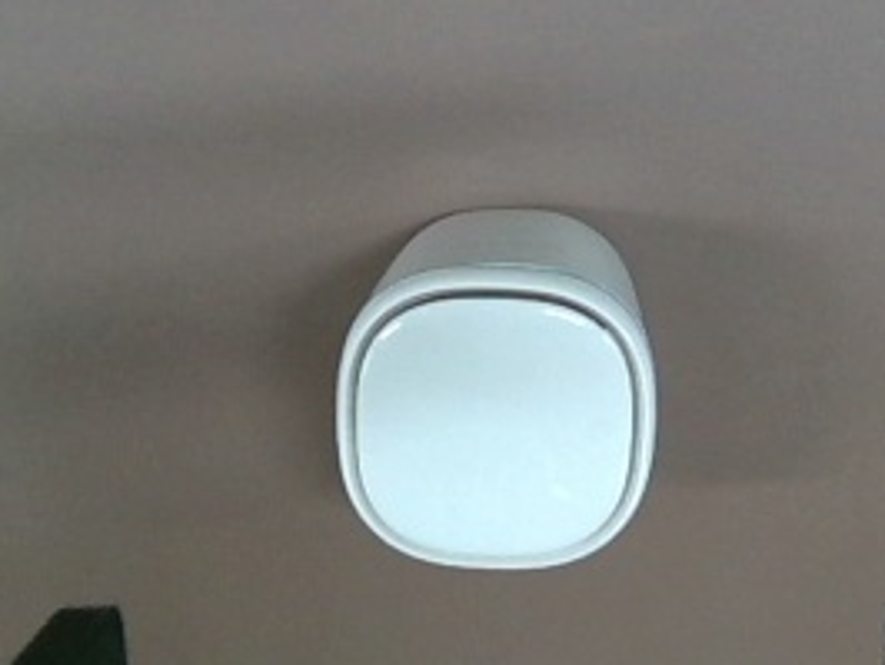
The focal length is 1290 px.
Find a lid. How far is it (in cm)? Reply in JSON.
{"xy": [494, 453], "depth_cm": 53.5}
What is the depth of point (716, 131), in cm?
65.1
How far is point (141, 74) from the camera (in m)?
0.640
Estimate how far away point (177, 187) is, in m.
0.653
